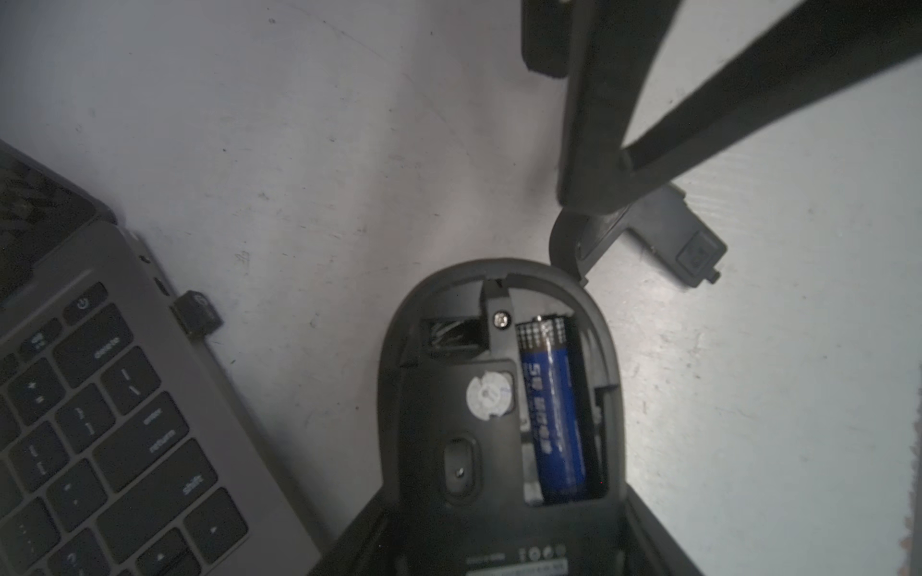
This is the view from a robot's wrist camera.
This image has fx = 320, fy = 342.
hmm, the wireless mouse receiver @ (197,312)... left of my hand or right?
left
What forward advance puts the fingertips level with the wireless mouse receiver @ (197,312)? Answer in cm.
about 3.9 cm
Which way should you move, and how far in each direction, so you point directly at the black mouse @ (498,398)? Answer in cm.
right: 0.6 cm; up: 2.9 cm
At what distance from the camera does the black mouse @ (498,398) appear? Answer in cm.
about 8.4 cm
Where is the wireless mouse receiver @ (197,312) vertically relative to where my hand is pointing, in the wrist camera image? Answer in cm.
up: 3.1 cm
